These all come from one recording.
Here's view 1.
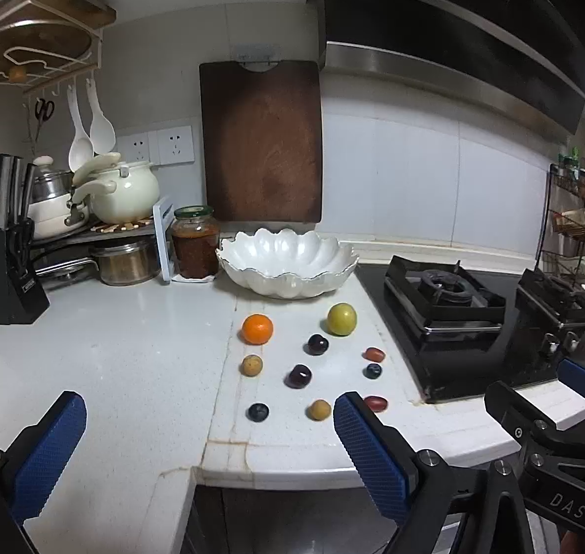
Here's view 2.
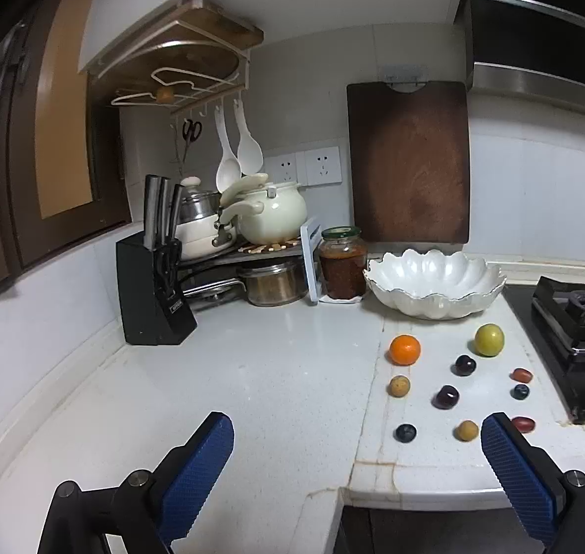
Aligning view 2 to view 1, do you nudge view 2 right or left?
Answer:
Left
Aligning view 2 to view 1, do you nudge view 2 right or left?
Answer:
Left
